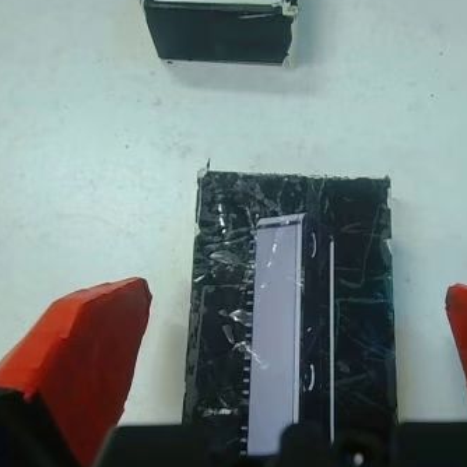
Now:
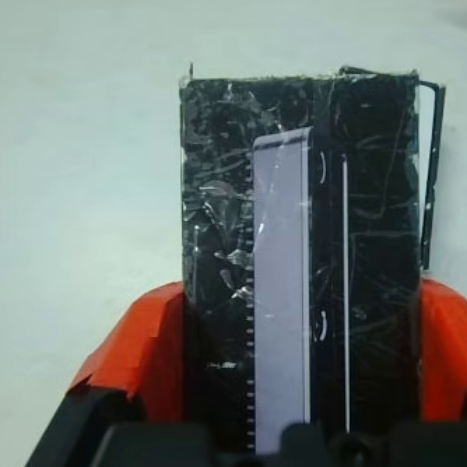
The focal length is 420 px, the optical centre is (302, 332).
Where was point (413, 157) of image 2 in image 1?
moved
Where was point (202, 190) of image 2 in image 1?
moved
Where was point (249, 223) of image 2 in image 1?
moved
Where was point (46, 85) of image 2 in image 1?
out of view
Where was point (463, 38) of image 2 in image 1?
out of view
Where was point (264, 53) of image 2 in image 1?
out of view
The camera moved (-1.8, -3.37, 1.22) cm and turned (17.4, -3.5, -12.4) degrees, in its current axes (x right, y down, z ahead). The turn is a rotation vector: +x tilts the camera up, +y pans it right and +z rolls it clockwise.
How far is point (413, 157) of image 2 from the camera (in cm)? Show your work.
Same point in image 1: it moved, so can't triangulate
Depth by eye ~ 11.2 cm
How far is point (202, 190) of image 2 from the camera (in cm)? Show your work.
Same point in image 1: it moved, so can't triangulate
Depth by eye ~ 11.4 cm
